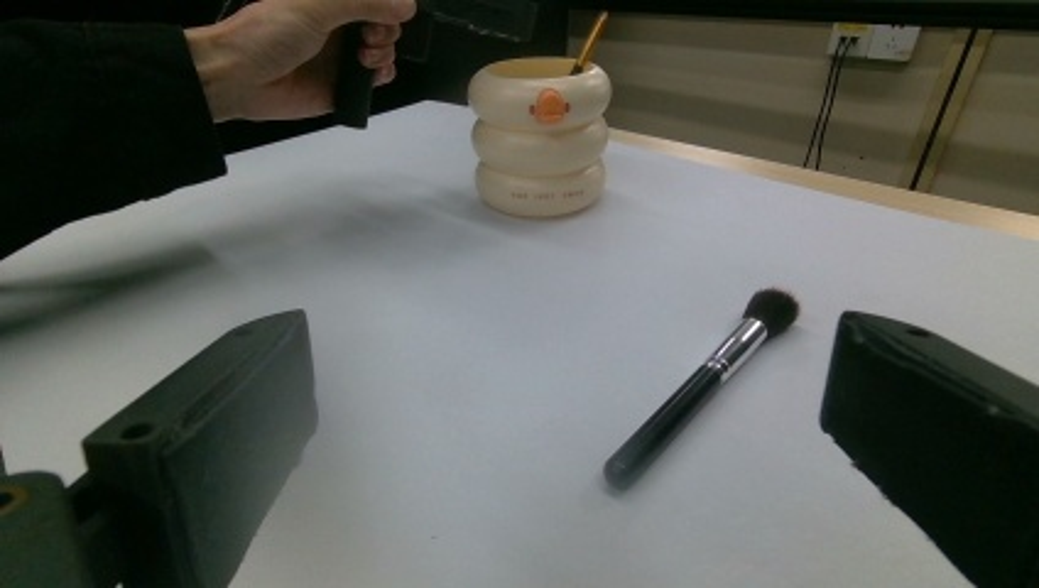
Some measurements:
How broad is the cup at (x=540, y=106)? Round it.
10 centimetres or so.

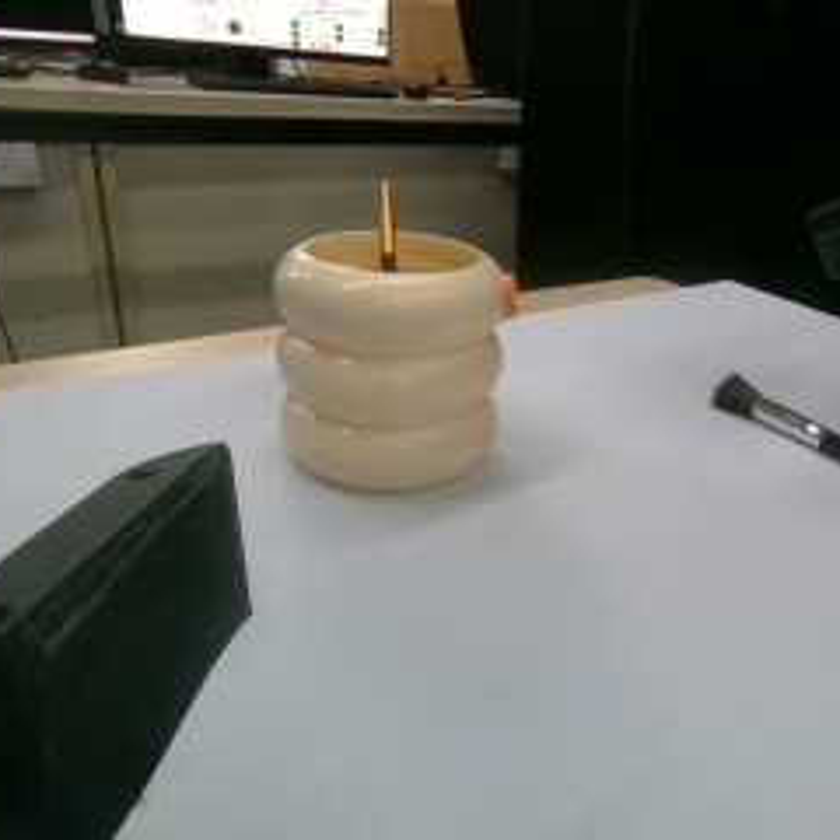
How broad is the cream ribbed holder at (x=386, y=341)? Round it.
10 centimetres or so.

